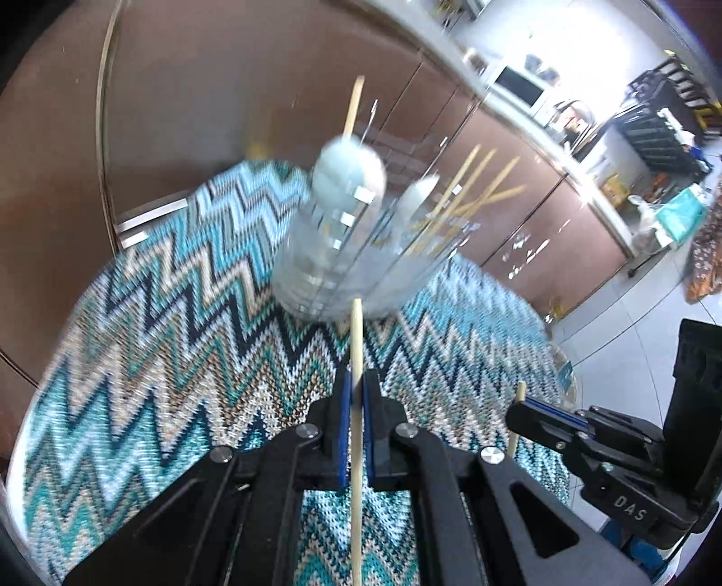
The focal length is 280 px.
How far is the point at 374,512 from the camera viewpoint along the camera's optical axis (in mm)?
159

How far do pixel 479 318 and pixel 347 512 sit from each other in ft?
0.996

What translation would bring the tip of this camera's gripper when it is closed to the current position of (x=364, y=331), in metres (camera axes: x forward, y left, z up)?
(0.127, -0.007, 0.008)

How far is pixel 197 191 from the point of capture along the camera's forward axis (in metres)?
0.264

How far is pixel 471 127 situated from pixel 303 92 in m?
0.885

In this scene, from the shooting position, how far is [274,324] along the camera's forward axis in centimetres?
22.0

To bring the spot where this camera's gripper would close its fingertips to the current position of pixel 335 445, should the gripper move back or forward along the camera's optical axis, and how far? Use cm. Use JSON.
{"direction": "back", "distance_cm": 5.2}

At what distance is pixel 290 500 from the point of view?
0.178ft

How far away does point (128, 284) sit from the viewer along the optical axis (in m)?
0.170

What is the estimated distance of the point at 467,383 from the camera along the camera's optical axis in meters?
0.277

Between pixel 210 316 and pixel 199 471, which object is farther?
pixel 210 316

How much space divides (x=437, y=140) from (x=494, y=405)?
3.031 ft

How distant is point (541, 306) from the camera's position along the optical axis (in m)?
1.011

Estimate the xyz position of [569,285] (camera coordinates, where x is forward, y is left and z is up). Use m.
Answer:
(0.944, -0.920, 0.080)

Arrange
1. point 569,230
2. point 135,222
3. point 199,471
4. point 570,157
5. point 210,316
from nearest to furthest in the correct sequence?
point 199,471, point 210,316, point 135,222, point 569,230, point 570,157

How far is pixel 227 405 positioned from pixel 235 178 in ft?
0.913

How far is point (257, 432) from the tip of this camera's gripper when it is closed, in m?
0.092

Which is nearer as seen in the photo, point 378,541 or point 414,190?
point 378,541

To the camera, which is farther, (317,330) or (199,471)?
(317,330)

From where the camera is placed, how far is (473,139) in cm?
90.9

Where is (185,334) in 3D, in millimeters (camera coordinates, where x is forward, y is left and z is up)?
(178, 129, -23)

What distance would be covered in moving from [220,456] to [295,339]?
157 millimetres

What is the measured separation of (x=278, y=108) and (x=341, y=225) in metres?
0.291

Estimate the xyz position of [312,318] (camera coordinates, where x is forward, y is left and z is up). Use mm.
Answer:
(236, 38, -13)

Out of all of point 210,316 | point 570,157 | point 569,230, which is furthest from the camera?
point 570,157

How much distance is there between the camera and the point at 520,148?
2.684ft

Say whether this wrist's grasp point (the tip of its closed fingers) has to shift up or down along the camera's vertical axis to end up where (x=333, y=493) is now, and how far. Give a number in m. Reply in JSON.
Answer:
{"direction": "down", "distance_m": 0.097}
